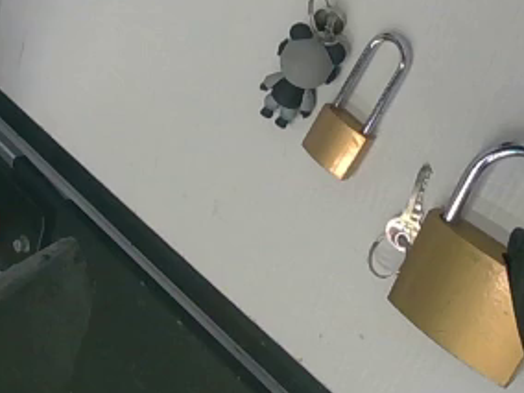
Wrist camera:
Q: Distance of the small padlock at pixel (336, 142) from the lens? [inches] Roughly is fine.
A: Approx. 14 inches.
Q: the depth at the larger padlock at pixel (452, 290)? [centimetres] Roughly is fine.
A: Approx. 31 centimetres.
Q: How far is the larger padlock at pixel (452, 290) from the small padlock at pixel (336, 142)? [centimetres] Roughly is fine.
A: Approx. 9 centimetres.
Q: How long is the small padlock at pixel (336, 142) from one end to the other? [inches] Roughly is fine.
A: Approx. 3 inches.
